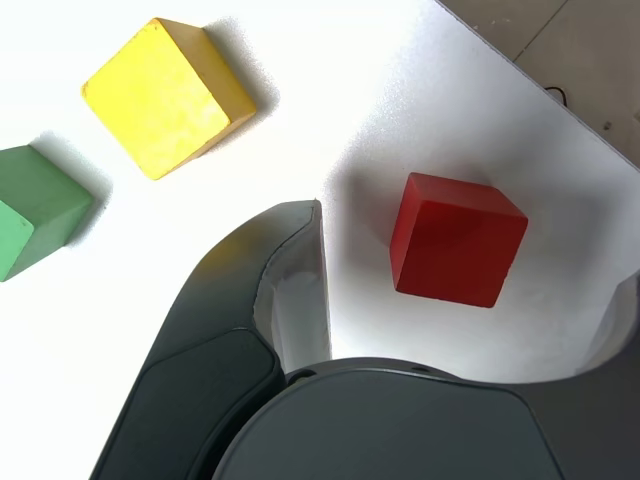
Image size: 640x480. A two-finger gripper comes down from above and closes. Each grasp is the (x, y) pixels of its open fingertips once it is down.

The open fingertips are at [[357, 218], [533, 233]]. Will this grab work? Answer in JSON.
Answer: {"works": true}

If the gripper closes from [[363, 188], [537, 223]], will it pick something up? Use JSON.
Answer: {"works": true}

